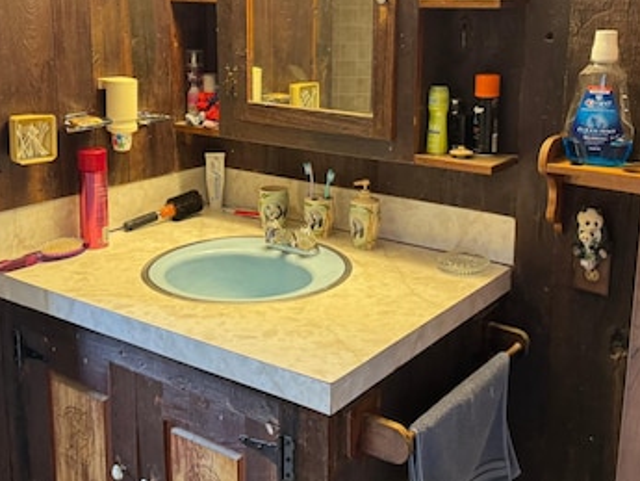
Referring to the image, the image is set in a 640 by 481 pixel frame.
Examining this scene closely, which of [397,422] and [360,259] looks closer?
[397,422]

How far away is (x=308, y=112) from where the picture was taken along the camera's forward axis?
6.42 feet

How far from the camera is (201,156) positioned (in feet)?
7.80

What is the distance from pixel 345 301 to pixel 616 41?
73 cm

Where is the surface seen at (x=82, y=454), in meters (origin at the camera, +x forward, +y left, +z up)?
(1.91, 0.52, -0.46)

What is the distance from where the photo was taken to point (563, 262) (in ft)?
6.06

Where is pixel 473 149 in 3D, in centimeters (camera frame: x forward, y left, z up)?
(185, -34, 20)

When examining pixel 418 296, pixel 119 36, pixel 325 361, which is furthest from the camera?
pixel 119 36

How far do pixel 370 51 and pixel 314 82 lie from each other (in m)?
0.18

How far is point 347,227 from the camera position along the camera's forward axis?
2.16 meters

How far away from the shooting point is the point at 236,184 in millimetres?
2351

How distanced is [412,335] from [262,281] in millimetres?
550

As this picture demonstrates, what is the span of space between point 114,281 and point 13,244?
29 cm

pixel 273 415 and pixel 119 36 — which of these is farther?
pixel 119 36

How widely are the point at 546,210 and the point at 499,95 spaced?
0.27 meters

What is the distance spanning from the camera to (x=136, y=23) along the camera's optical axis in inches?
82.0

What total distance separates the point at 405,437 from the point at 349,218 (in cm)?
75

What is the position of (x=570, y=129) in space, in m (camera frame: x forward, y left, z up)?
(1.64, -0.49, 0.22)

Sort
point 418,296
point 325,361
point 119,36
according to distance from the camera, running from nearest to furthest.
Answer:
1. point 325,361
2. point 418,296
3. point 119,36

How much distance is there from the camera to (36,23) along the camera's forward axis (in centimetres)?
186

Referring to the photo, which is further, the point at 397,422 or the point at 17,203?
the point at 17,203

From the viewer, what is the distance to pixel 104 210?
2.03 metres

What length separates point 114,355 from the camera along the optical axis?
175 centimetres
